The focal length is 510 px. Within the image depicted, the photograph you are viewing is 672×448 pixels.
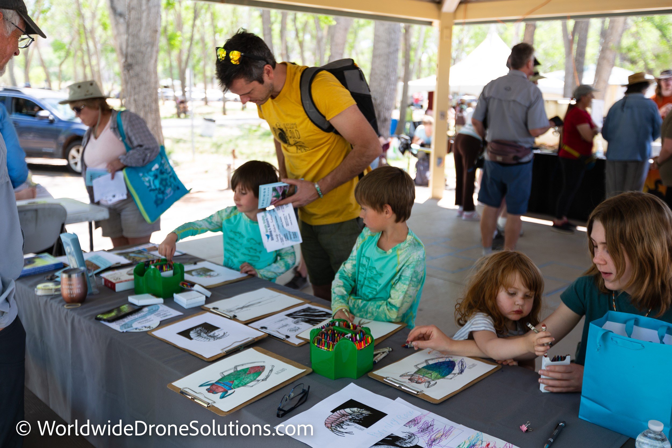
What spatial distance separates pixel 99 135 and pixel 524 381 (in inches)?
129

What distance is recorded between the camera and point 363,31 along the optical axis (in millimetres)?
42469

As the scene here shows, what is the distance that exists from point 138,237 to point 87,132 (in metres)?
0.83

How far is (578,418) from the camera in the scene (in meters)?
1.29

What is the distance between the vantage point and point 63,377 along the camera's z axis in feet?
6.82

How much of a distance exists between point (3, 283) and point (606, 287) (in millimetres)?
1667

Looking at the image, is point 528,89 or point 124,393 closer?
point 124,393

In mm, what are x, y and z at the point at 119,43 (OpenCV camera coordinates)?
(-3387, -2814, 8023)

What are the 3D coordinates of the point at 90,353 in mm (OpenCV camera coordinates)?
(-898, 474, 1875)

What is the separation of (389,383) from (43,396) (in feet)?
5.57

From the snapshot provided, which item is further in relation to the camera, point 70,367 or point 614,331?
point 70,367

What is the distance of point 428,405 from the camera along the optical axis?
1.34 meters

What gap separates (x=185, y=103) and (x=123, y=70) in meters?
15.3

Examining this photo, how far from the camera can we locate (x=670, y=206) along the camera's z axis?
17.2 feet

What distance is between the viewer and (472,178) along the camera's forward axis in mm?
6578

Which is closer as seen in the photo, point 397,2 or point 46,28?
point 397,2

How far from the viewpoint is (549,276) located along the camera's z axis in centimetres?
471

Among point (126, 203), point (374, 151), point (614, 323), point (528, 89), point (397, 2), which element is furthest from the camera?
point (397, 2)

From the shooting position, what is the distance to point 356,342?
149 centimetres

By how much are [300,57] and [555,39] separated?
2054cm

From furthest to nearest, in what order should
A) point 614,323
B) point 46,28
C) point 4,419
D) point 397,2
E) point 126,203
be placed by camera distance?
1. point 46,28
2. point 397,2
3. point 126,203
4. point 4,419
5. point 614,323

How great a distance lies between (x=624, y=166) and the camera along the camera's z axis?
5543mm

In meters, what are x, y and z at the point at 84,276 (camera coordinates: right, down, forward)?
(-1.01, 0.21, 2.05)
